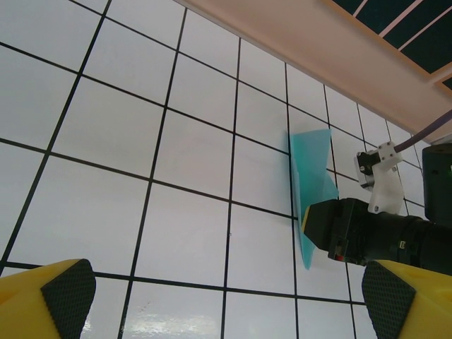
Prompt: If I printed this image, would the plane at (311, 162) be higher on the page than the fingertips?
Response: yes

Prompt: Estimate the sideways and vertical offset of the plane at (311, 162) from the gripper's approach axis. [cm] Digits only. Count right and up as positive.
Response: 12.7, -10.4

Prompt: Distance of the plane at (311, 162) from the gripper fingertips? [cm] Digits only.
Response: 35.5

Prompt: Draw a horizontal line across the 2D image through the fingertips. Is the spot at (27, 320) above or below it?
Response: below

